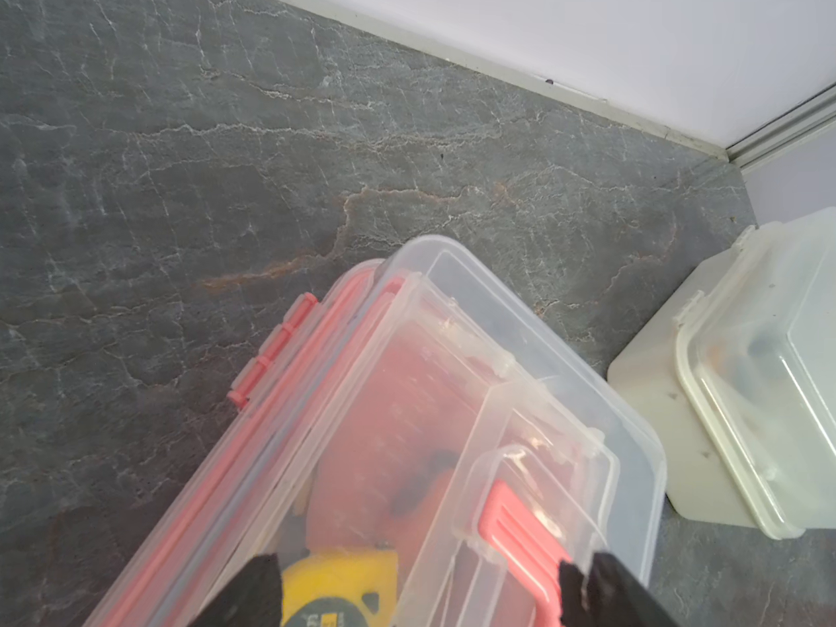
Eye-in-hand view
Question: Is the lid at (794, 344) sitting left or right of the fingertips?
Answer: right

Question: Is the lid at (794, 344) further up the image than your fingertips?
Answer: yes

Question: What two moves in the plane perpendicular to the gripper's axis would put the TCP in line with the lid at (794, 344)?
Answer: 22.4 centimetres right, 4.1 centimetres down

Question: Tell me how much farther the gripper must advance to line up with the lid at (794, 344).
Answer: 17.2 centimetres

